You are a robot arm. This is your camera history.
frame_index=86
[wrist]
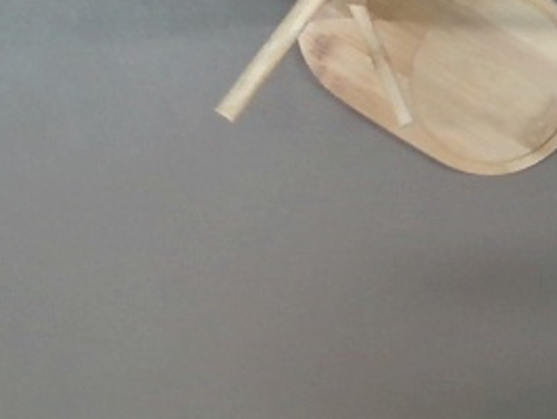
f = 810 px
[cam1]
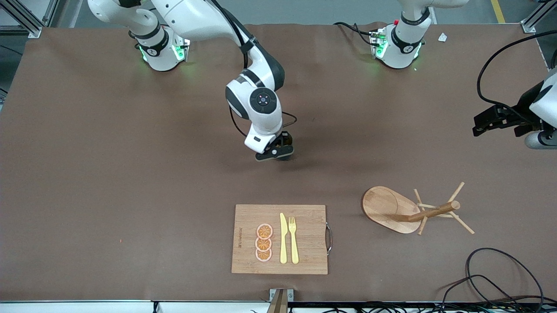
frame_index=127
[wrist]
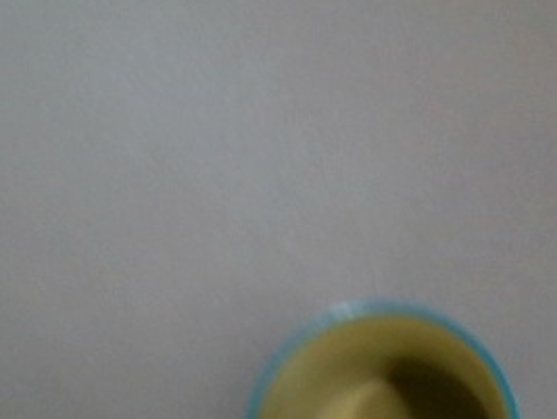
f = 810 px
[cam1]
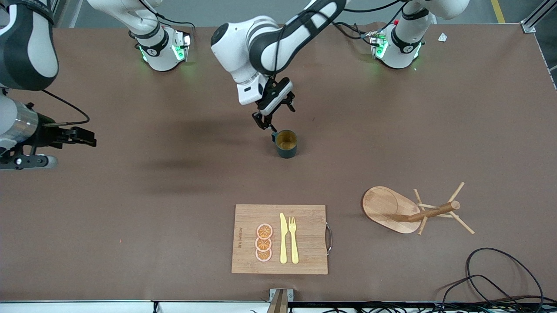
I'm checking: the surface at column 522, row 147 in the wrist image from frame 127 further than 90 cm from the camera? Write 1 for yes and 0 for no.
0
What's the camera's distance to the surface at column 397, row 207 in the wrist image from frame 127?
36.8 cm
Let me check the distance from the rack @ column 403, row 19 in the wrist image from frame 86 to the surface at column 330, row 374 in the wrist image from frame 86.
27.3 cm
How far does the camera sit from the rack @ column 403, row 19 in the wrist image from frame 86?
57.0 cm
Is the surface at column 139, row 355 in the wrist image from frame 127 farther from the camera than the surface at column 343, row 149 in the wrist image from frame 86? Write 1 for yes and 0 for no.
0
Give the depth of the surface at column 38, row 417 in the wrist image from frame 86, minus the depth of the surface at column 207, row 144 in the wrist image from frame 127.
24.9 cm
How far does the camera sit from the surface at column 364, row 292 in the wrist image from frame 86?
61.3 cm
